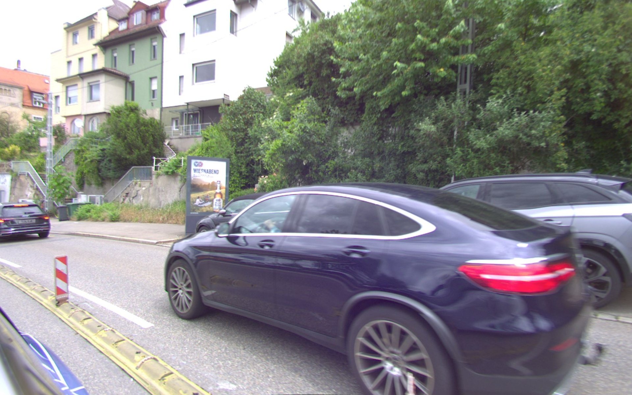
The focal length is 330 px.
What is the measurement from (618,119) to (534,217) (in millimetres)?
7222

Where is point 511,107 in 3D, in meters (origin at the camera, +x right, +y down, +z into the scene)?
(4.05, -1.75, 6.63)

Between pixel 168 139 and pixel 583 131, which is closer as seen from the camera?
pixel 583 131

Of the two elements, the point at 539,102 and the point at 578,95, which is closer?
the point at 578,95

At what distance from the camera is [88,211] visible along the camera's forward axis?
20186 mm

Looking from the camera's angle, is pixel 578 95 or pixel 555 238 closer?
pixel 555 238

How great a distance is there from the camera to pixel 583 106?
20.5ft

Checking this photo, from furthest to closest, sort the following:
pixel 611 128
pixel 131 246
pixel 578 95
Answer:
1. pixel 131 246
2. pixel 611 128
3. pixel 578 95

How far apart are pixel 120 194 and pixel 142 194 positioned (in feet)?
16.2

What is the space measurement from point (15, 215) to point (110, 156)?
1073 centimetres

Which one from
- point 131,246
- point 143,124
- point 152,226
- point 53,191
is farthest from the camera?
point 53,191

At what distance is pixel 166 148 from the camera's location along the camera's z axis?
24.8 metres

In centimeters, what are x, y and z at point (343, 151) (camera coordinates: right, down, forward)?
(98, -131, 1000)

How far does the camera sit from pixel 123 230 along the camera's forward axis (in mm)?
13416

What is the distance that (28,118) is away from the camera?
45.1 metres

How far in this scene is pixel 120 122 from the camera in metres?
21.6

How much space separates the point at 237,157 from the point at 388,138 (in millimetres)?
7965

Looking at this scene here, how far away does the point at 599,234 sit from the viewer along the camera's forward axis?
1.64m

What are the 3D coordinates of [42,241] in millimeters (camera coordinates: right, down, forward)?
(-9834, 1598, 12008)

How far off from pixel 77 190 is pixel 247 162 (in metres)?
18.3

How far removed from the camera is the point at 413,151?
10.1 meters

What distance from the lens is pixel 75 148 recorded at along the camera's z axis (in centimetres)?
2620

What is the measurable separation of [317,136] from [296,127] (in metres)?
0.68
